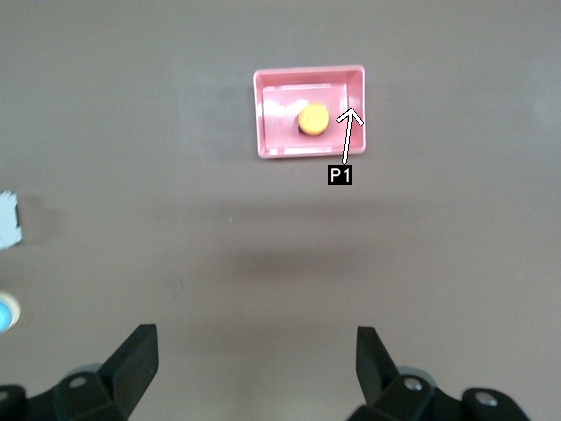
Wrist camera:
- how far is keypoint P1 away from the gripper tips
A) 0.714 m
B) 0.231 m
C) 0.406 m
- C
